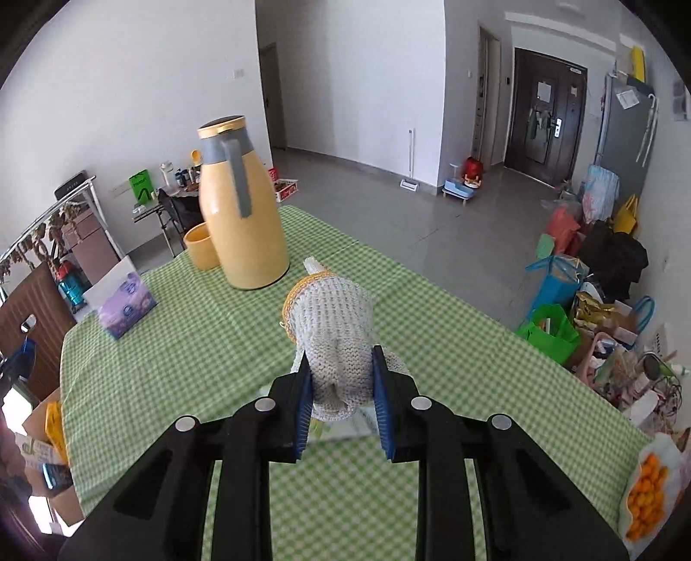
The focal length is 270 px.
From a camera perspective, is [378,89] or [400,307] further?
[378,89]

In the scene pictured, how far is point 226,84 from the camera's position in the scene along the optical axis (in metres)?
1.786

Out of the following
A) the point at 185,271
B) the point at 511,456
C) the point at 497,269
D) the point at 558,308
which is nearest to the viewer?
the point at 511,456

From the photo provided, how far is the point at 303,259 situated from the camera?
55.6 centimetres

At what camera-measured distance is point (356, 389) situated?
0.108 m

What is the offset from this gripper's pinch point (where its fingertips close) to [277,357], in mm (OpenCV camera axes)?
(-99, 71, 252)

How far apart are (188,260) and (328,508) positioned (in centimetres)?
60.3

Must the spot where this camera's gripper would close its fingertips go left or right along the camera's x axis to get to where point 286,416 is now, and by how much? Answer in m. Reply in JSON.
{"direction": "left", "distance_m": 0.019}

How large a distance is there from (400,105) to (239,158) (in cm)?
261.6

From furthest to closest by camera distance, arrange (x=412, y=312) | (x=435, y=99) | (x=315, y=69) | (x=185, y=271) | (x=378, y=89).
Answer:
(x=315, y=69) > (x=378, y=89) > (x=435, y=99) > (x=185, y=271) > (x=412, y=312)

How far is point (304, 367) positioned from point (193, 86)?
2689mm

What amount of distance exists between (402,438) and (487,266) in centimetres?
191.7

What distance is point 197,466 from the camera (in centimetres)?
5.3

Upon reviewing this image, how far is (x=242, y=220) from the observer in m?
0.405

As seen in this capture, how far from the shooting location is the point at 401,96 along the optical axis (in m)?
2.137

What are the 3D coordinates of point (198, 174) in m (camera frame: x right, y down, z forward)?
(-1.195, -0.920, 1.833)

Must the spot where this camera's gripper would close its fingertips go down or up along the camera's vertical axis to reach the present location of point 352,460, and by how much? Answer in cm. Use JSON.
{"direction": "down", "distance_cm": 17.1}

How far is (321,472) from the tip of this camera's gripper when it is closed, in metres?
0.225

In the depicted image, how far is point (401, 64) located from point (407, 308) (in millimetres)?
2677

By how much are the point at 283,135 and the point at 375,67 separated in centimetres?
225.8

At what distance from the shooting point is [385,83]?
2160 mm

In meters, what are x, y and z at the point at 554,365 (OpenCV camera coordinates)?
(0.349, 0.132, 0.323)

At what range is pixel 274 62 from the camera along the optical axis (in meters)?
2.996

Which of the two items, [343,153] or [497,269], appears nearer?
[497,269]

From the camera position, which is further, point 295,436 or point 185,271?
point 185,271

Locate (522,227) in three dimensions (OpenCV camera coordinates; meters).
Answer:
(1.705, -0.553, 2.078)

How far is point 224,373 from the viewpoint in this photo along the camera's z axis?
360mm
